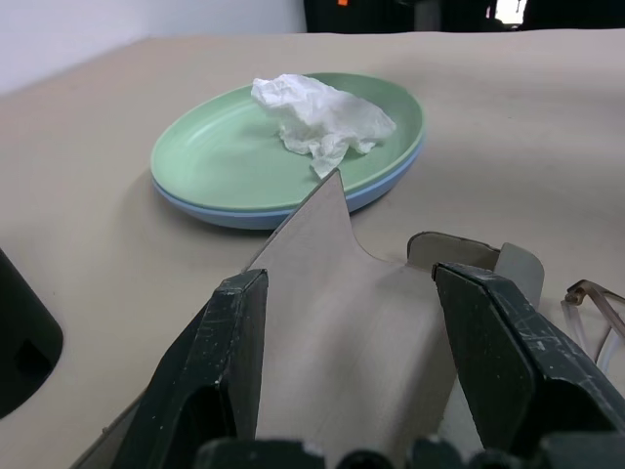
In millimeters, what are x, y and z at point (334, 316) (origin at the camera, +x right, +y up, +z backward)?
(10, -36, -175)

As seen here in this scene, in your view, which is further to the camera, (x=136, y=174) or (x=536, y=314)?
(x=136, y=174)

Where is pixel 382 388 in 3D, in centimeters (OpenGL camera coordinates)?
(2.7, -5.8, -14.8)

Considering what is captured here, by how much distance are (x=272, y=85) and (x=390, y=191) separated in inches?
4.68

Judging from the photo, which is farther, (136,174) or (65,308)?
(136,174)

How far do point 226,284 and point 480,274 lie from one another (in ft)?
0.188

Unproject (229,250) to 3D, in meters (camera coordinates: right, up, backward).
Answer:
(-0.047, -0.008, -0.221)

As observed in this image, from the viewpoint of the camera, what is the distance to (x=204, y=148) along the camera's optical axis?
0.298 meters

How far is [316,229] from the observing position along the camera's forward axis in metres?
0.169

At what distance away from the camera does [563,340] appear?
6.5 centimetres

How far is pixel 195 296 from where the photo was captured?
197 mm

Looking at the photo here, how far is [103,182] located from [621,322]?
34.4 centimetres

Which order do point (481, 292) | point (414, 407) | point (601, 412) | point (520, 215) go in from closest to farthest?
point (601, 412)
point (481, 292)
point (414, 407)
point (520, 215)

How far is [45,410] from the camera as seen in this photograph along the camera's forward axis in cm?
16.2

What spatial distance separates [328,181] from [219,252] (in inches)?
3.42

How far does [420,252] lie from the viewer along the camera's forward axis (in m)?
0.182

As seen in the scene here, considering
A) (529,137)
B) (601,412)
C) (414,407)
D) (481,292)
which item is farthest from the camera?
(529,137)

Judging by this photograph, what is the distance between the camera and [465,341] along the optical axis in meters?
0.085

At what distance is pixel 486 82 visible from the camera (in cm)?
34.5

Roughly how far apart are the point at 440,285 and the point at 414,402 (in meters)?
0.060

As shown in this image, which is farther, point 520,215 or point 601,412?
point 520,215

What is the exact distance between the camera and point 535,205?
210 millimetres

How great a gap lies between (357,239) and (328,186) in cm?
4.6
